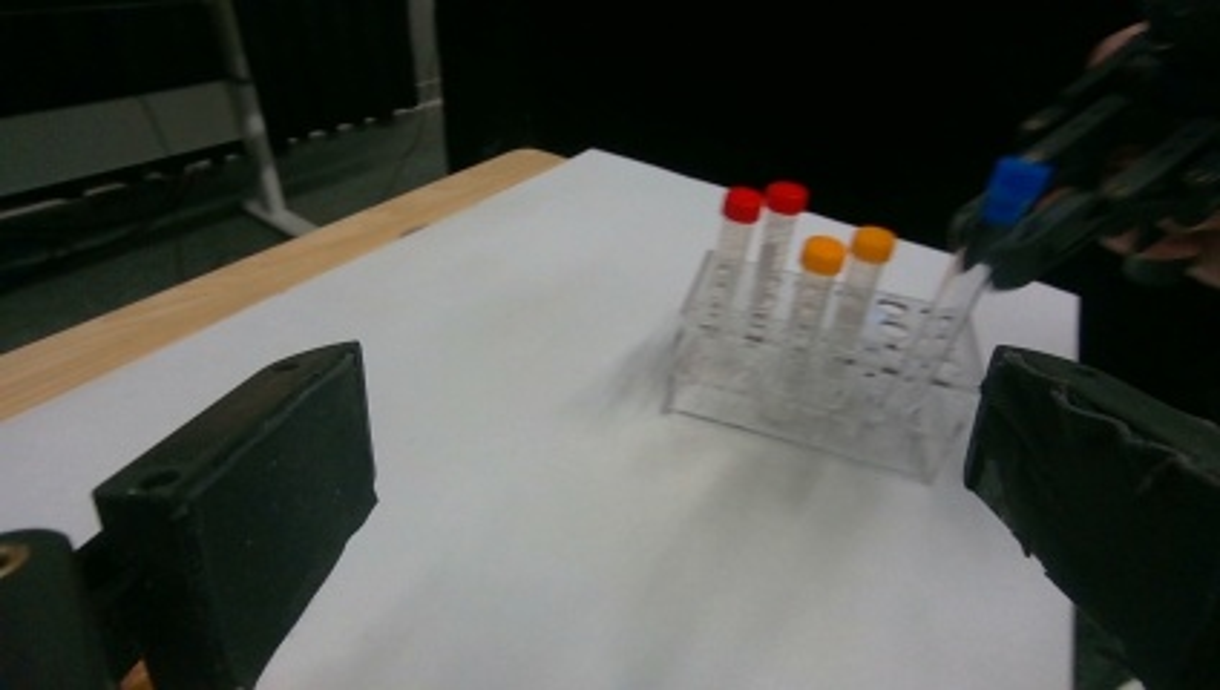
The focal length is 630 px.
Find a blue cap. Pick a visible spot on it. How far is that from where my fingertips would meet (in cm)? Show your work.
Where the fingertips would meet: at (663, 387), depth ≈ 11.4 cm
Blue cap: at (1020, 182), depth ≈ 21.9 cm
Ahead = object depth - fingertip depth = 21.9 - 11.4 = 10.5 cm
Right of the fingertips ≈ 13.5 cm
Down from the fingertips ≈ -6.5 cm
Total distance = √(ahead² + right² + down²) = √(10.5² + 13.5² + (-6.5)²) = 18.3 cm
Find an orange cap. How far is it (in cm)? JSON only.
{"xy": [824, 254], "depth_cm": 29.7}
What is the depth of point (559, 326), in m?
0.44
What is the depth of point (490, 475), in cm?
32.7
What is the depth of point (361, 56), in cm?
229.0
